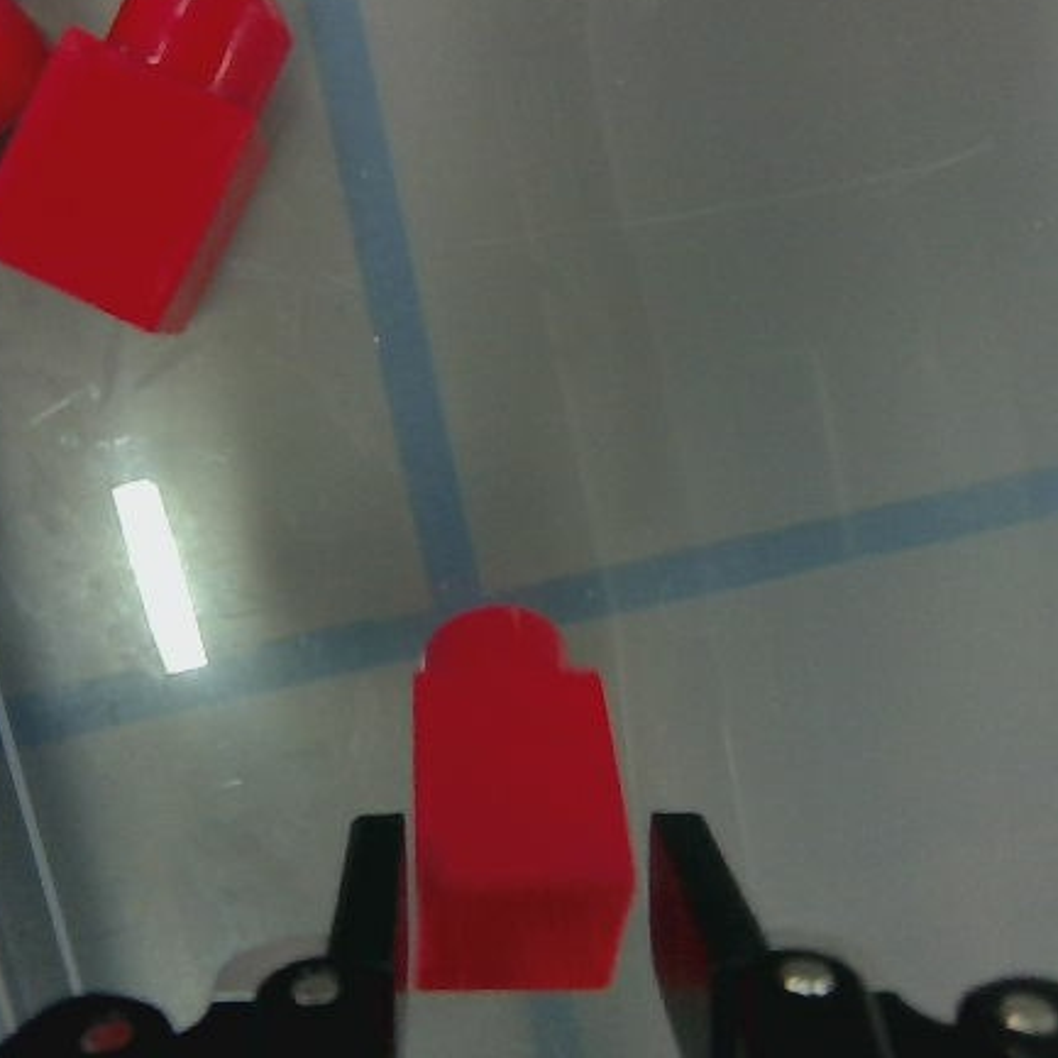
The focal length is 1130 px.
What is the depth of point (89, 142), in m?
0.170
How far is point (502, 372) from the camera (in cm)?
21.4
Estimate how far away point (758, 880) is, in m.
0.231
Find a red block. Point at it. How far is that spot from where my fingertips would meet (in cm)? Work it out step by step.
Where the fingertips would meet: at (526, 882), depth ≈ 16.0 cm
Red block: at (521, 819), depth ≈ 16.2 cm
Ahead = object depth − fingertip depth = 16.2 − 16.0 = 0.2 cm
Right of the fingertips ≈ -0.1 cm
Down from the fingertips ≈ -0.8 cm
Straight-line distance = √(ahead² + right² + down²) = √(0.2² + (-0.1)² + (-0.8)²) = 0.8 cm
